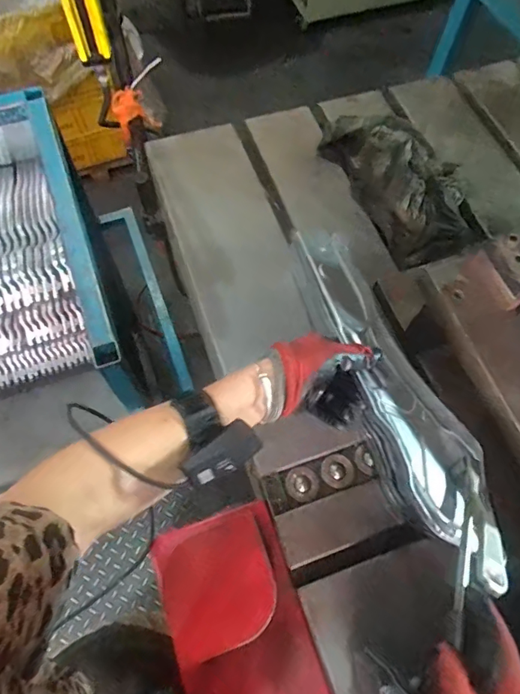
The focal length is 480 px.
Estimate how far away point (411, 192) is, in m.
0.765
